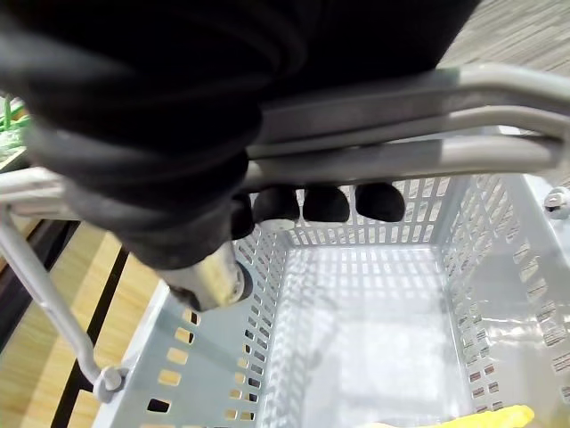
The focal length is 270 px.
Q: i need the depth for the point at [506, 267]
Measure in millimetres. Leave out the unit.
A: 191
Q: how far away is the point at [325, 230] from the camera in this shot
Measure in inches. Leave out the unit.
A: 14.7
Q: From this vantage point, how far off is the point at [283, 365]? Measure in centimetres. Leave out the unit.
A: 31.5
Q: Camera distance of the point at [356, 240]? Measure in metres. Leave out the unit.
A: 0.373
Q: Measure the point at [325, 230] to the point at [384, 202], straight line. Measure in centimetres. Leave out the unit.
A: 26.9
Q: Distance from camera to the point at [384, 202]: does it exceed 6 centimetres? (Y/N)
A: Y
